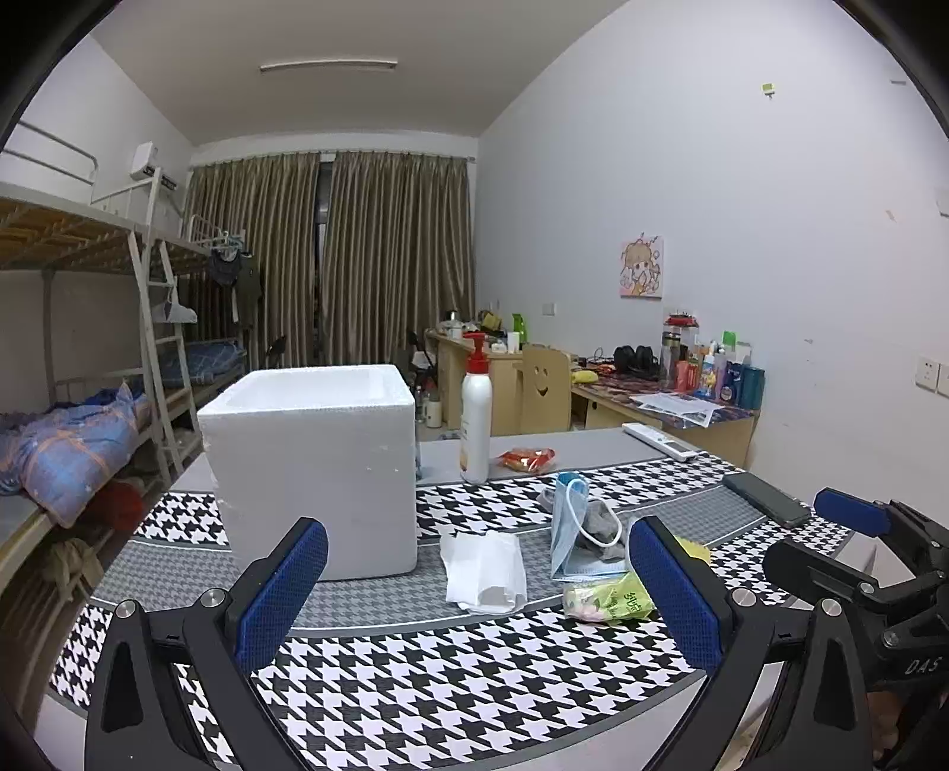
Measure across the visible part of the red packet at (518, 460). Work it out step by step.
Real size: about 8.0 cm
Edges: (498, 460), (551, 460)
Size in the image = 551 - 498 = 53 px
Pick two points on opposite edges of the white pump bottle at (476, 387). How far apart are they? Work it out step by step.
Real size: about 20.1 cm
Edges: (473, 484), (479, 333)
Size in the image = sqrt((479 - 473)^2 + (484 - 333)^2) = 151 px
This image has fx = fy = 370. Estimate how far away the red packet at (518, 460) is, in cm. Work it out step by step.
Depth = focal length * real size / size in the image = 370 * 8.0 / 53 = 55.8 cm
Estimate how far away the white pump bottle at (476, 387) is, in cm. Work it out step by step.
Depth = focal length * real size / size in the image = 370 * 20.1 / 151 = 49.3 cm
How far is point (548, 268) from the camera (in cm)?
237.1
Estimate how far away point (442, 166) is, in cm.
340.2
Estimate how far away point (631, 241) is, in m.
1.577
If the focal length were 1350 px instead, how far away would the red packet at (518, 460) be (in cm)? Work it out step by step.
Depth = focal length * real size / size in the image = 1350 * 8.0 / 53 = 203.8 cm
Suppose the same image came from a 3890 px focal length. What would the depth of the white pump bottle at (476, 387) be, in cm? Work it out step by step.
Depth = focal length * real size / size in the image = 3890 * 20.1 / 151 = 517.8 cm
